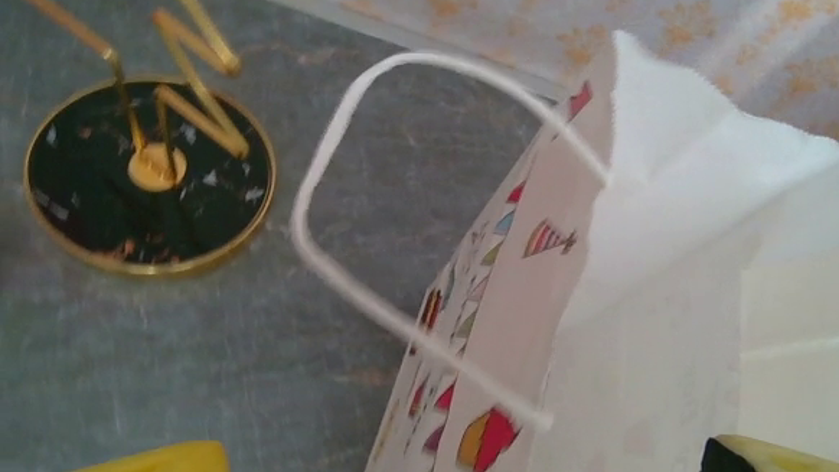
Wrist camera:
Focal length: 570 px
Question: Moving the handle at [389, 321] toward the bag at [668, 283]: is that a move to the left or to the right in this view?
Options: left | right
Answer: right

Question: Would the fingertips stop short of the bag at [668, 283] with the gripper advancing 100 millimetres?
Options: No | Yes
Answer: Yes

